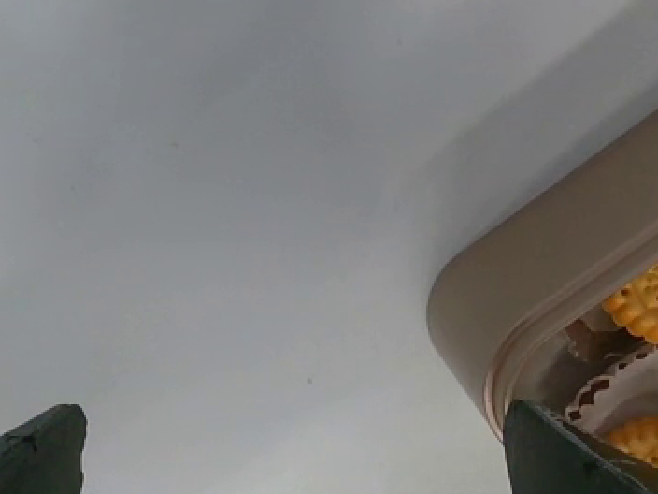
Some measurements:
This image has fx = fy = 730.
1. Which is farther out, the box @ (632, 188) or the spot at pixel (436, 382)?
the spot at pixel (436, 382)
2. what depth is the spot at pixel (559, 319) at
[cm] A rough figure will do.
16 centimeters
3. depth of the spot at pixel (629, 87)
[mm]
208 millimeters
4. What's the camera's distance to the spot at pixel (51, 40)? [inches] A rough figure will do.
7 inches
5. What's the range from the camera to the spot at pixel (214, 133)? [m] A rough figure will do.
0.20 meters
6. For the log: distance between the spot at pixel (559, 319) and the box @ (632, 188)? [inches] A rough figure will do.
2 inches
